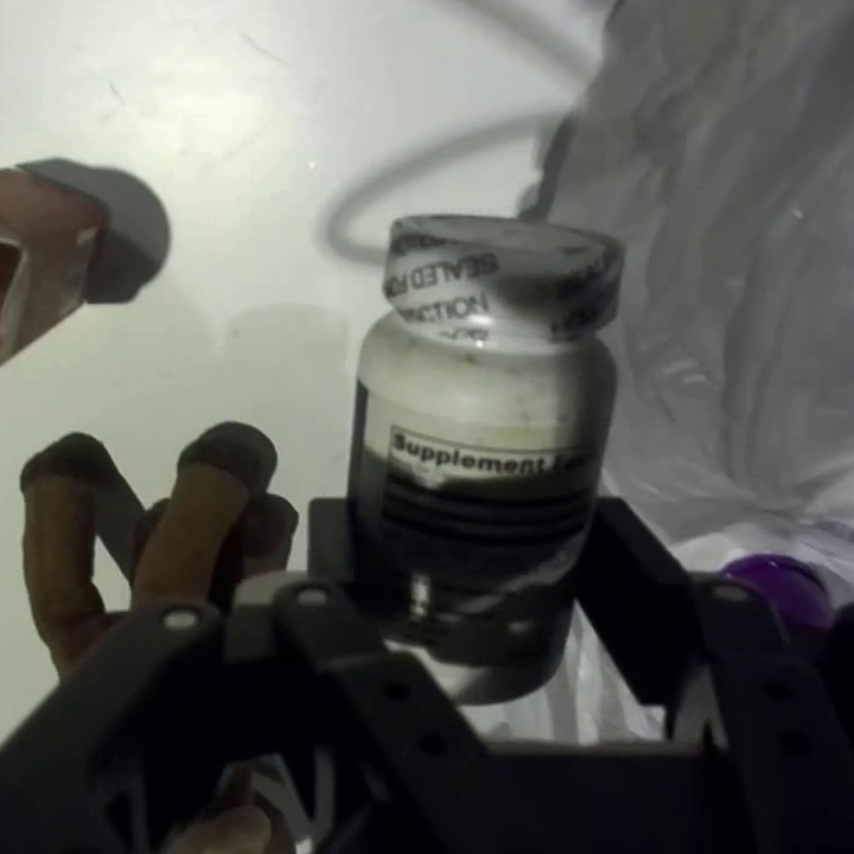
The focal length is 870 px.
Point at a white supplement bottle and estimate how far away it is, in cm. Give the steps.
Pixel: (489, 375)
Opposite edges: (354, 438), (598, 479)
Span in pixels = sqrt((598 - 354)**2 + (479 - 438)**2) = 247 px
True span ~ 4.3 cm
Depth = focal length * true span / span in pixels = 870 * 4.3 / 247 = 15.1 cm
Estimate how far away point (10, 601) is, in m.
0.390
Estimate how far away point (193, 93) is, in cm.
29.4
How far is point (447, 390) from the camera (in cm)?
14.1
